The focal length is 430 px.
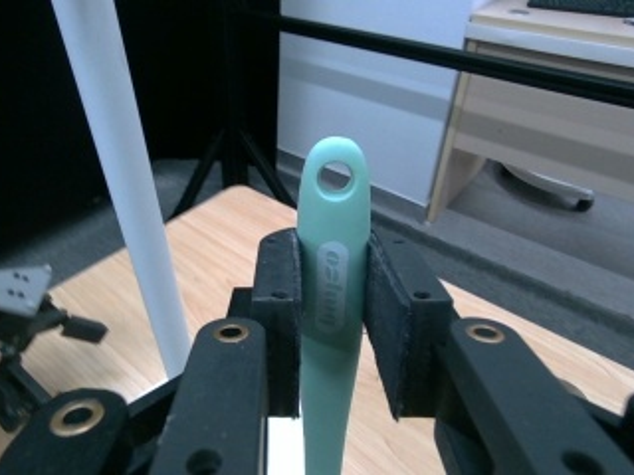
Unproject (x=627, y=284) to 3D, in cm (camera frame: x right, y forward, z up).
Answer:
(101.2, 145.4, -15.3)

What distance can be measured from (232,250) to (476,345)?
561 millimetres

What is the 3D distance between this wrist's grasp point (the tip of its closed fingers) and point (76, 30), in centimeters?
11.2

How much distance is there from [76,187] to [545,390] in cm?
166.4

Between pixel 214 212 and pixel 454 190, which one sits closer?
pixel 214 212

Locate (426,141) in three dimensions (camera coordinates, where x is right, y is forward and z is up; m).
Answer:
(0.378, 1.511, 0.332)

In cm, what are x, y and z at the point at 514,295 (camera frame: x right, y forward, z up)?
(62.1, 139.3, -18.6)

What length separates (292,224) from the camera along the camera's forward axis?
66.3cm

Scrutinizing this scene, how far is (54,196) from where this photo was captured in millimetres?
1410

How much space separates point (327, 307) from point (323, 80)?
1650mm

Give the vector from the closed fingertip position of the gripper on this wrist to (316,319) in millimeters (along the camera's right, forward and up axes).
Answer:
(-3, 1, -15)

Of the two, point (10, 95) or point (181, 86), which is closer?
point (10, 95)

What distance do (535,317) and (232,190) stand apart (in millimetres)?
1050

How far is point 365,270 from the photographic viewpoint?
109mm

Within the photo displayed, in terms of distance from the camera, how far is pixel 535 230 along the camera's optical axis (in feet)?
5.485

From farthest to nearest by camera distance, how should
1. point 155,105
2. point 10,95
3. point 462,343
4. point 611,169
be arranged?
1. point 155,105
2. point 611,169
3. point 10,95
4. point 462,343

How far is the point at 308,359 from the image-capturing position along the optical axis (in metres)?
0.123

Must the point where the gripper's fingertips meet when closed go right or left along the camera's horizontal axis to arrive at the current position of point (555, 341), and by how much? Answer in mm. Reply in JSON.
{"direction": "right", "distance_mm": 271}

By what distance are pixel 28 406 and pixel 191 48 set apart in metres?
1.547

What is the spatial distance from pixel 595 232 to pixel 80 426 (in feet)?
6.370

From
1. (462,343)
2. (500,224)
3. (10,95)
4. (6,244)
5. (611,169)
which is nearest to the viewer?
(462,343)

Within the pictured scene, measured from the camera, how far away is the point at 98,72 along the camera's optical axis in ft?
0.472

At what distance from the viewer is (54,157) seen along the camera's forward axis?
1.344 meters

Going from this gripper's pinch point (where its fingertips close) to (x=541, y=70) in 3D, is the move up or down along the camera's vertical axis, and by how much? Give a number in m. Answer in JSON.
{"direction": "up", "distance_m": 0.358}

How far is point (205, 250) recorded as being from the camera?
607 mm

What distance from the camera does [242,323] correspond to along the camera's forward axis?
0.237 ft

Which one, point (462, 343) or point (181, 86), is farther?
point (181, 86)
